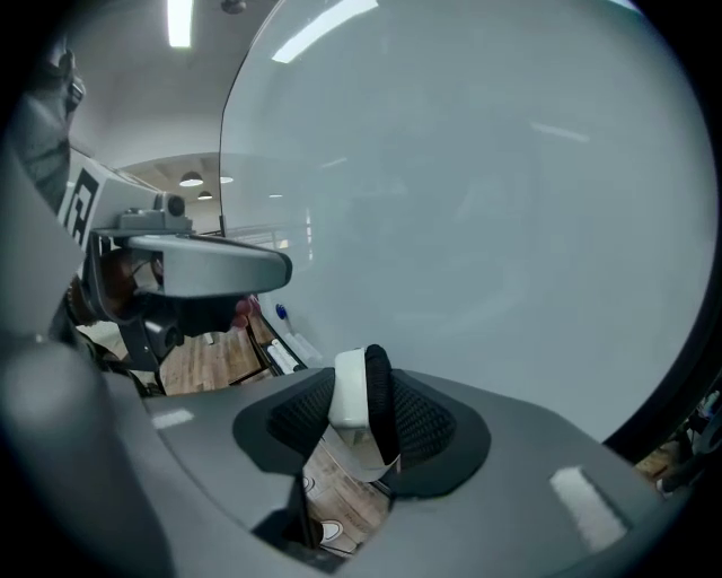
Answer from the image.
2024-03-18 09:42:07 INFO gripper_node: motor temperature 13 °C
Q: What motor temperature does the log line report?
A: 13 °C
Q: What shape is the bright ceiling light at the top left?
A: A long rectangle
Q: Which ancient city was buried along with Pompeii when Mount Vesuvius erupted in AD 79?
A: Herculaneum
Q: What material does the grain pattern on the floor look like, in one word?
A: Wood
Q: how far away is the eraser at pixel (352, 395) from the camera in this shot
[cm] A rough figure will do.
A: 9cm
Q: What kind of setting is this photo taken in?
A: Indoors, in a room
